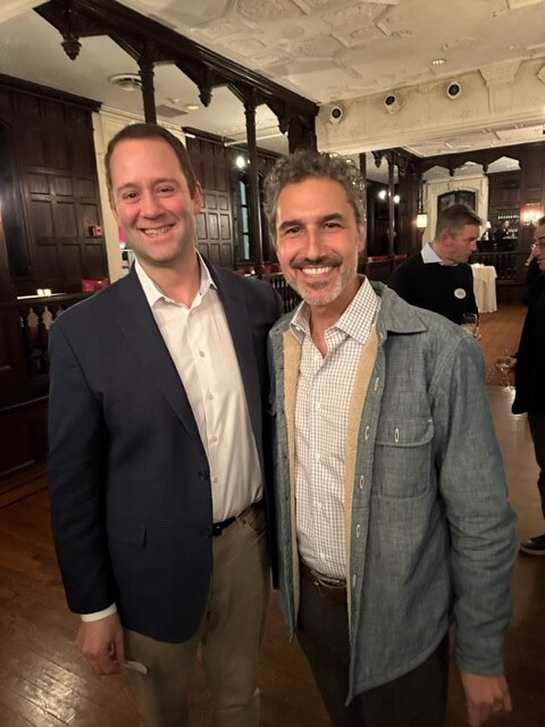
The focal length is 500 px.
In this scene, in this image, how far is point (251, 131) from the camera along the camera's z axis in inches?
243

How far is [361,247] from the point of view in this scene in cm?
125

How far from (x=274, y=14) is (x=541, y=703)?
5345 millimetres

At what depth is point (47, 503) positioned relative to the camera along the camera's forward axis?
3646mm

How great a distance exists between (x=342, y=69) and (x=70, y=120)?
3.85m

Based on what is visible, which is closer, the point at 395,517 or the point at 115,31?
the point at 395,517

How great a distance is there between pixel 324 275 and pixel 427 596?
755 millimetres

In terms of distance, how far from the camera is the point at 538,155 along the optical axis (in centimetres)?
1280

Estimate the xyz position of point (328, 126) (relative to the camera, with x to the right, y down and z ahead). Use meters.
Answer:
(0.88, -3.72, 7.80)

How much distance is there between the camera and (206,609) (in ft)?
4.39

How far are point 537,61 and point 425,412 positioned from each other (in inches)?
283

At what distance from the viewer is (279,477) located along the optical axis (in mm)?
1243

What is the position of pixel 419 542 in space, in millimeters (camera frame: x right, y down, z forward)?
(308, 375, 1040)

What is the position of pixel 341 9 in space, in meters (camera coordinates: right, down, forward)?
(0.64, -3.27, 4.59)

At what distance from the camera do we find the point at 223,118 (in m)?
8.31

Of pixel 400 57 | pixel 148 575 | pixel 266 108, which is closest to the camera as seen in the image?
pixel 148 575

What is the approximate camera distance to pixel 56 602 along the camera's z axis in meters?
2.57

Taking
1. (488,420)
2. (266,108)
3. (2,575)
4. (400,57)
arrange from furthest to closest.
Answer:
1. (266,108)
2. (400,57)
3. (2,575)
4. (488,420)

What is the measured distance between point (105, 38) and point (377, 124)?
4.12 m

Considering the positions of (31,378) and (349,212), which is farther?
(31,378)

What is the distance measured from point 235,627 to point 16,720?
1.14 metres

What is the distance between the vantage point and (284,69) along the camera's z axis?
6.03 metres

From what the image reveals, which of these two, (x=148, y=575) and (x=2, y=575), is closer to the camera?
(x=148, y=575)
